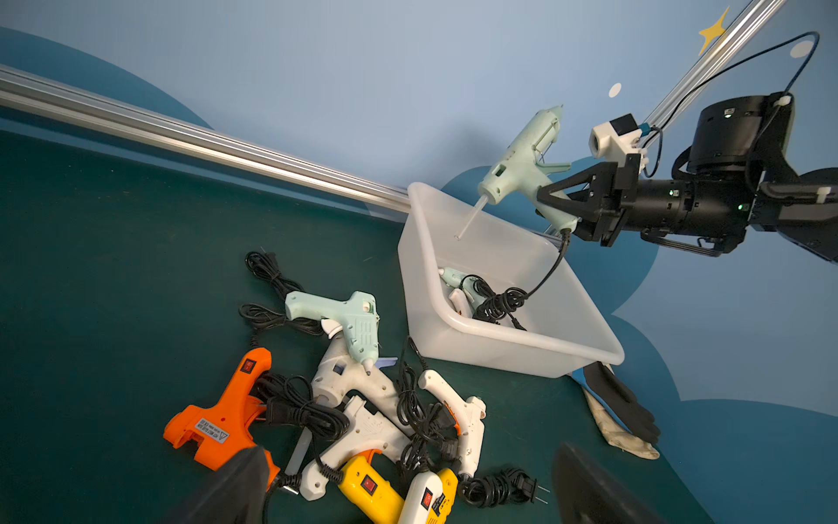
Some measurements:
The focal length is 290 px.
(1) Knock the orange gun @ (216,426) into the large pale mint glue gun @ (350,315): which way does the large pale mint glue gun @ (350,315) go on camera, right or left?
Solution: Right.
(2) To make the orange gun @ (216,426) bump the large pale mint glue gun @ (350,315) by a sideways shove, should the shove go leftward or rightward, as the camera sees it?
Solution: Rightward.
(3) A caption banner slides in from one edge of the photo. From which edge, bottom or top, must it come to cover the large pale mint glue gun @ (350,315) before the orange gun @ (216,426)?
Solution: Top.
